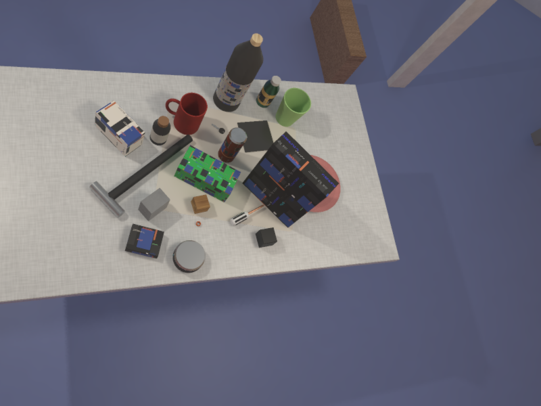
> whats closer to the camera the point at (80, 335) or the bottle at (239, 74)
the bottle at (239, 74)
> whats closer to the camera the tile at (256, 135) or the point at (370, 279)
the tile at (256, 135)
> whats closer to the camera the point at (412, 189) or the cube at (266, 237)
the cube at (266, 237)
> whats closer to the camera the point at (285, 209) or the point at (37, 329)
the point at (285, 209)
